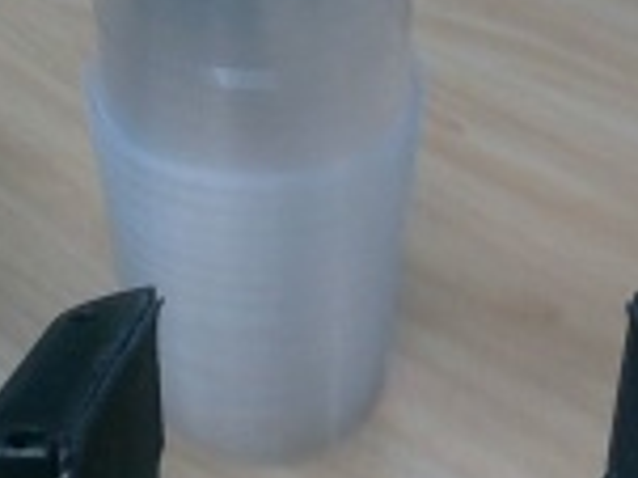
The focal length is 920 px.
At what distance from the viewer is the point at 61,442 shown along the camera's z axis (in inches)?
2.67

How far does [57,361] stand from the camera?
0.08 m

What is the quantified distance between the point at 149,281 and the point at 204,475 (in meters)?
0.06

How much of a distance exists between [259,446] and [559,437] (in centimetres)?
8.3

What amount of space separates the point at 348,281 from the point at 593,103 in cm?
20.0

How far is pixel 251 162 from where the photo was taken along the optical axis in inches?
6.95

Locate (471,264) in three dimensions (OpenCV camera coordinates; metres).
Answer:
(0.049, 0.009, 0.296)

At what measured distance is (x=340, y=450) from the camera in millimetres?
242

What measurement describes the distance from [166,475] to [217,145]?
101 mm

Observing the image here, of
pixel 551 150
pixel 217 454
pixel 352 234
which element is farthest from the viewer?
pixel 551 150

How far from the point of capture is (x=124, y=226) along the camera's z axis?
200 mm

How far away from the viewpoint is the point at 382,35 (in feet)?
0.56

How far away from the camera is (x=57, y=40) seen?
1.257ft

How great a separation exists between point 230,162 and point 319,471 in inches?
3.87

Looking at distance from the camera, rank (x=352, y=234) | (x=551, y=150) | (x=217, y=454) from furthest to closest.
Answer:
1. (x=551, y=150)
2. (x=217, y=454)
3. (x=352, y=234)

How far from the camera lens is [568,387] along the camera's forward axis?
0.858 ft

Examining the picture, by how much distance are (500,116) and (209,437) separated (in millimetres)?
186

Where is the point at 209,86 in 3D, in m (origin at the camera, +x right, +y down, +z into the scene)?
(-0.020, -0.027, 0.167)

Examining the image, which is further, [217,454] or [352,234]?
[217,454]

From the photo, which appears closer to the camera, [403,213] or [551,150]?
[403,213]

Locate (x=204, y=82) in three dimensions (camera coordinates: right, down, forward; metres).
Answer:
(-0.020, -0.028, 0.167)

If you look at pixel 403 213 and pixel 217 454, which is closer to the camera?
pixel 403 213

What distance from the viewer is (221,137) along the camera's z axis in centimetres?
17.4
